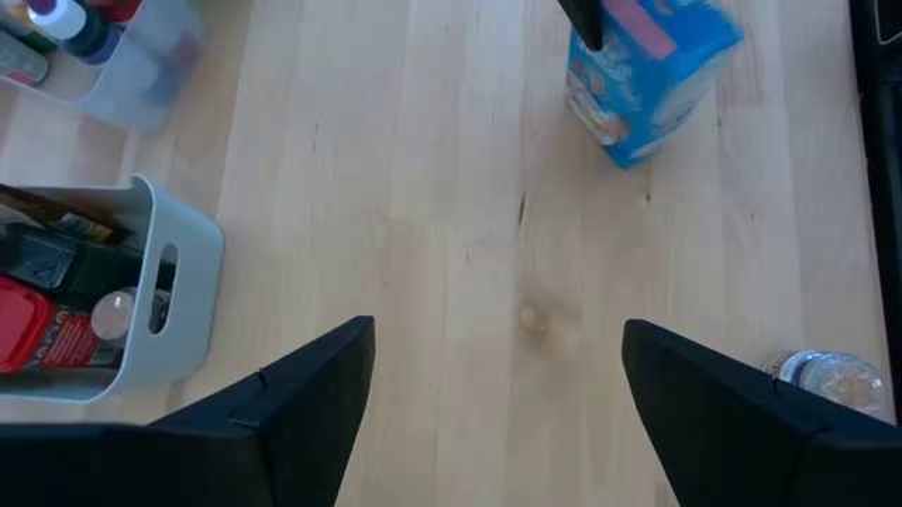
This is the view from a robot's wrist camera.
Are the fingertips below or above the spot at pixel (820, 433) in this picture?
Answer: In the picture, the fingertips are above the spot at pixel (820, 433).
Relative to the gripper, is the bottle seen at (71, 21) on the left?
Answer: Yes
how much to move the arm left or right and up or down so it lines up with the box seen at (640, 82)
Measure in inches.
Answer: I'd say 3.4 in to the right and 2.4 in up.
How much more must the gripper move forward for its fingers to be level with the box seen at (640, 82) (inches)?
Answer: 6.3 in.
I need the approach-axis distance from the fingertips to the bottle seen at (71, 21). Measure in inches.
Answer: Approximately 9.3 in.
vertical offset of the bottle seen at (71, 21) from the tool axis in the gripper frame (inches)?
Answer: 4.0 in up in the tool frame.
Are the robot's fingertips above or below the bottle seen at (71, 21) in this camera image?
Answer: In the camera image, the robot's fingertips are below the bottle seen at (71, 21).
